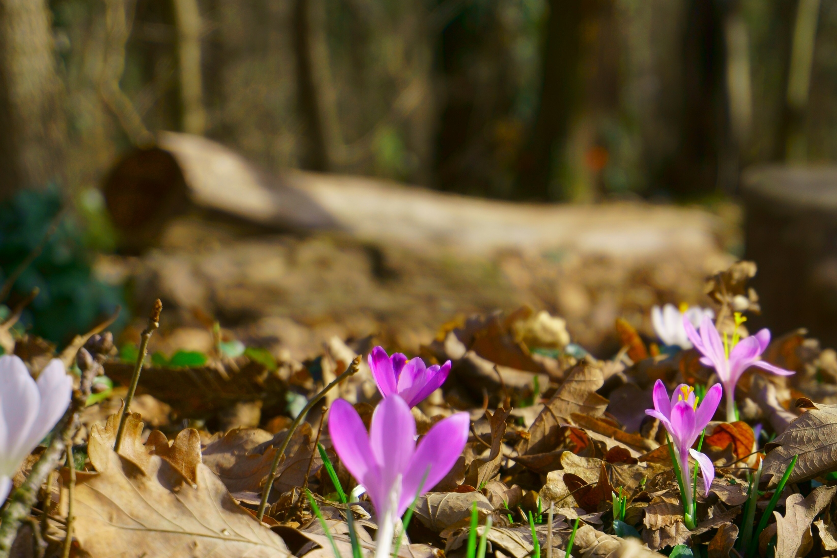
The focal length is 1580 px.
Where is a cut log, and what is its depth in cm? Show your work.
Pixel: (382, 210)
Opposite edges: (109, 182), (719, 241)
Size in pixels = sqrt((719 - 109)^2 + (241 - 182)^2) = 613 px
Real size: about 111.3 cm
Depth = focal length * real size / size in pixels = 1580 * 111.3 / 613 = 286.9 cm
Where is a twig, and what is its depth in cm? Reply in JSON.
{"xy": [34, 483], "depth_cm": 64.5}
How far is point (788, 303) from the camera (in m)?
2.476
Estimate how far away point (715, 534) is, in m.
0.827
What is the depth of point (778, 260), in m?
2.525
